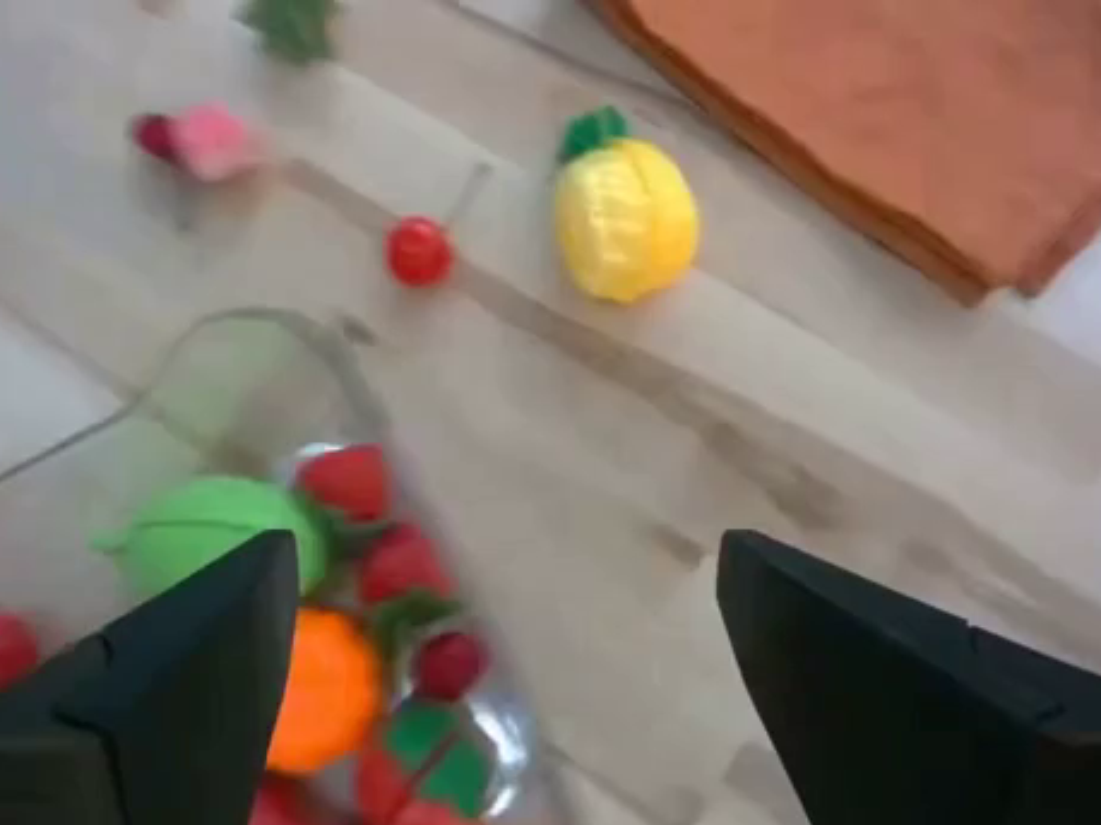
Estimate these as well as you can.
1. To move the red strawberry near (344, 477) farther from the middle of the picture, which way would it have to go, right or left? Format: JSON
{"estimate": "left"}
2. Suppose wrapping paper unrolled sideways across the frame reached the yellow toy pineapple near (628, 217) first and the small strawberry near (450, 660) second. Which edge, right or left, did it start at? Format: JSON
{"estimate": "right"}
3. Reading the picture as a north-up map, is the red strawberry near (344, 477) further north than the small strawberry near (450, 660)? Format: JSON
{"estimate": "yes"}
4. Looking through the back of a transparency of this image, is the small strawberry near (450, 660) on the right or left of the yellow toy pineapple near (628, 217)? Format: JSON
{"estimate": "right"}
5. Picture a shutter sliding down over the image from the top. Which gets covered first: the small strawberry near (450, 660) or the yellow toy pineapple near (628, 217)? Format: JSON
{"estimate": "the yellow toy pineapple"}
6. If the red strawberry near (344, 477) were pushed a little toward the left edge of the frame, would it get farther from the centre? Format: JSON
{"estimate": "yes"}
